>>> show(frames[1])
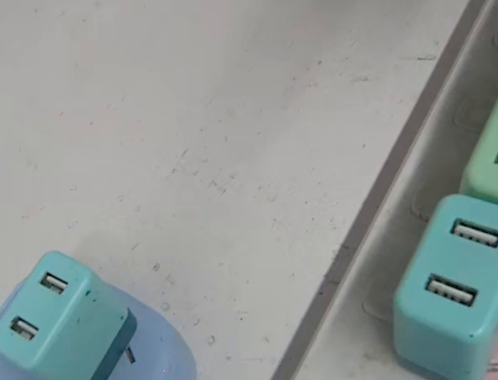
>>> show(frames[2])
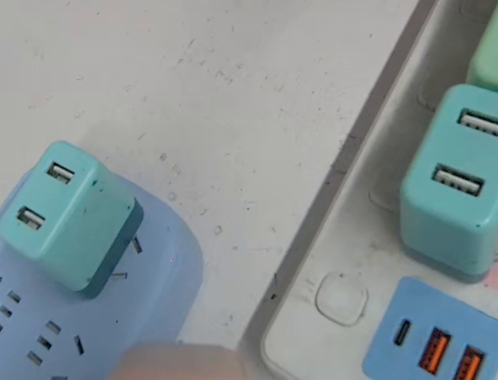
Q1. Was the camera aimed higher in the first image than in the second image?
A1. yes

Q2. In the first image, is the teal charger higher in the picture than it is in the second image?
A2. no

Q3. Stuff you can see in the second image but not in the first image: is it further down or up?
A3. down

